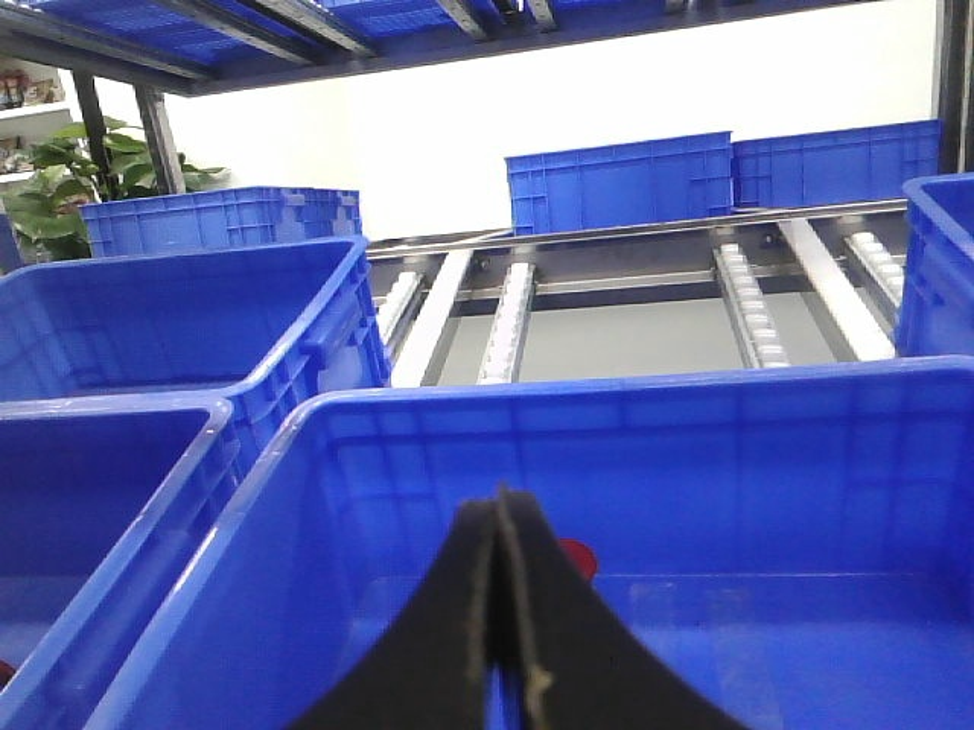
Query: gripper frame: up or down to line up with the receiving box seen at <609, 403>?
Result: down
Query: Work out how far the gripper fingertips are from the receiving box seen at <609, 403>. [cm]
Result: 36.1 cm
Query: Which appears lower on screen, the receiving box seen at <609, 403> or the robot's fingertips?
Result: the robot's fingertips
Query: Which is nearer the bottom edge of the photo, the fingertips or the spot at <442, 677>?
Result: the spot at <442, 677>
